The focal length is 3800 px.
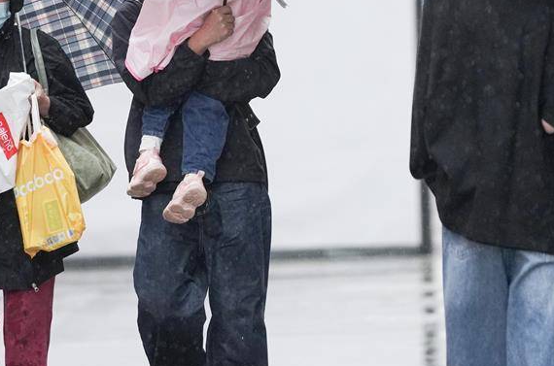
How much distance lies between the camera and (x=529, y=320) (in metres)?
10.6

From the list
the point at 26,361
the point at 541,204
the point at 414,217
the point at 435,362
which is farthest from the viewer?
the point at 414,217

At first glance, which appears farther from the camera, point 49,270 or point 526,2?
point 49,270

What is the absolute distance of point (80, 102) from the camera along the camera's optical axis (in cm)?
1296

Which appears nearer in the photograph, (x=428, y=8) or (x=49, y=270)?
(x=428, y=8)

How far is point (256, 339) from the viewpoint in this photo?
1222 cm

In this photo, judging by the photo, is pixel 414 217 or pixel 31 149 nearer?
pixel 31 149

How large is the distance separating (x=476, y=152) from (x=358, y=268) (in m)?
16.2

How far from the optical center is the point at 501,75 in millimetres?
10489

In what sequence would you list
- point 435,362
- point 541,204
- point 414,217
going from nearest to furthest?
point 541,204 < point 435,362 < point 414,217

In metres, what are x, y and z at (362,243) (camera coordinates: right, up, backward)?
(0.62, -0.44, -27.59)

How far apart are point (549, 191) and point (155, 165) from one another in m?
1.65

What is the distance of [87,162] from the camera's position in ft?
42.0

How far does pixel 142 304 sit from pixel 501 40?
219 cm

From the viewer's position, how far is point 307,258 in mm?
27627

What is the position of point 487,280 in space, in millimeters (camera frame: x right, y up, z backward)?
(592, -274, -10702)

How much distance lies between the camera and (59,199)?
12.4m

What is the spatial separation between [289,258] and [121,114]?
187 cm

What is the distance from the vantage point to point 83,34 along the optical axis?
1352 centimetres

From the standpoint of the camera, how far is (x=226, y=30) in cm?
1190

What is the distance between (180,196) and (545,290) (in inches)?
61.0

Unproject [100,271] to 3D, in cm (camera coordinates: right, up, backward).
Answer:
(-126, -63, -2719)

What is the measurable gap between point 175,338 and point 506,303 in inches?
69.4
